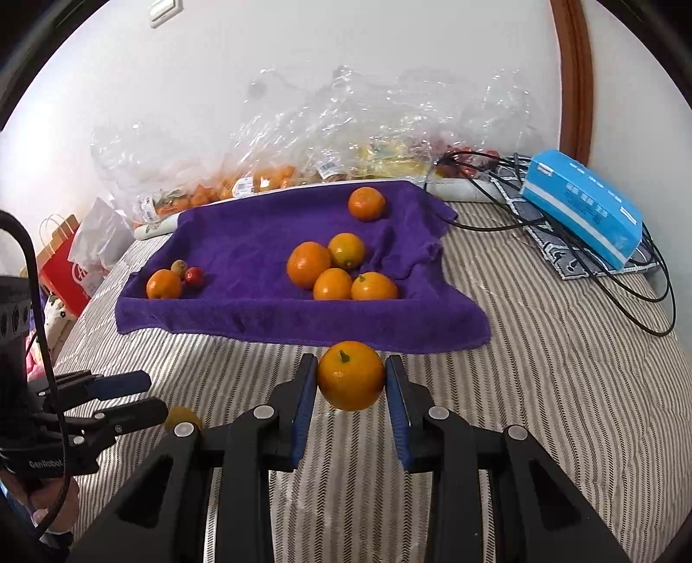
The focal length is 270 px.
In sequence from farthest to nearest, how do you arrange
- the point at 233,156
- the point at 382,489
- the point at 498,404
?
the point at 233,156, the point at 498,404, the point at 382,489

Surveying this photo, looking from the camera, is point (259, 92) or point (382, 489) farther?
point (259, 92)

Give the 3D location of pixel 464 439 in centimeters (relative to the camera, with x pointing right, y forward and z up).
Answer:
(3.3, 6.5, -4.2)

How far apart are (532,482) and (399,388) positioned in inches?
2.37

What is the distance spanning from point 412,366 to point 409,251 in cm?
9.0

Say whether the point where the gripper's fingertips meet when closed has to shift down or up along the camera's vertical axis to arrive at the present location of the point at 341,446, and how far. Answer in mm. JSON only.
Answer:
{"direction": "down", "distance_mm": 56}

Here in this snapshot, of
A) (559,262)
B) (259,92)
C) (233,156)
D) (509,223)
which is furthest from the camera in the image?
(233,156)

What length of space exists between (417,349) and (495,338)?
62mm

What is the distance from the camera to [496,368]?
0.16 m

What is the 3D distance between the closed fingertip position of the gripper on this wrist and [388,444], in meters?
0.06

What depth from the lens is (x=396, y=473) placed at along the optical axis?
126 mm

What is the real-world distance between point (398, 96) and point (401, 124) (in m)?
0.07

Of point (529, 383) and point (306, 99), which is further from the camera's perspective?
point (306, 99)

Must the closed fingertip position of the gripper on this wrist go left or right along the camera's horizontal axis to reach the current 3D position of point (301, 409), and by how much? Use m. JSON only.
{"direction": "left", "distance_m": 0.018}

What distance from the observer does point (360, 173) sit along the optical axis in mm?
330

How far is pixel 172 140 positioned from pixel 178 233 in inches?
9.28

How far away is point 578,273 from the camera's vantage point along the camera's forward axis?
193 mm

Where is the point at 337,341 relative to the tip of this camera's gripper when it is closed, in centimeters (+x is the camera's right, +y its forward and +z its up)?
(-1.1, 6.3, 0.3)

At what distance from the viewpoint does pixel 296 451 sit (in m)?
0.07

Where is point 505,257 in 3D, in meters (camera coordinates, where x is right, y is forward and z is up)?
(0.157, 0.237, 0.037)

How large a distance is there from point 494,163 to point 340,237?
0.865 feet

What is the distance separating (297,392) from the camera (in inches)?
3.54

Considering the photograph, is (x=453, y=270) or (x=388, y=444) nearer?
(x=388, y=444)

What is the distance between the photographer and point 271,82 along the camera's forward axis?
336 millimetres

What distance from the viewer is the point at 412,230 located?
0.738 feet

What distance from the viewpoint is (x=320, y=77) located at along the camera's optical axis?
13.60 inches

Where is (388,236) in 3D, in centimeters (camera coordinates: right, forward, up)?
(3.9, 27.0, 6.0)
